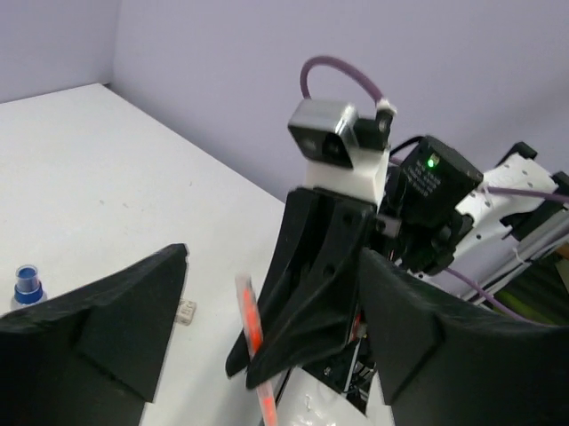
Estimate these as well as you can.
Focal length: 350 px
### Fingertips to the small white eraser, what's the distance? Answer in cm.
38.7

